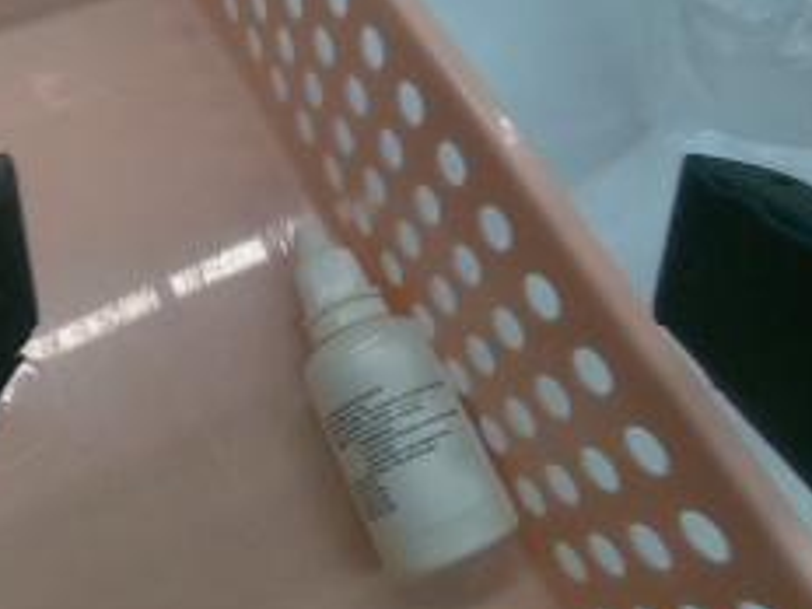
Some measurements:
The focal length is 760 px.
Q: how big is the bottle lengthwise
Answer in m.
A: 0.082 metres
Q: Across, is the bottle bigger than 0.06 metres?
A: no
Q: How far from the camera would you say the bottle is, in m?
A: 0.156 metres
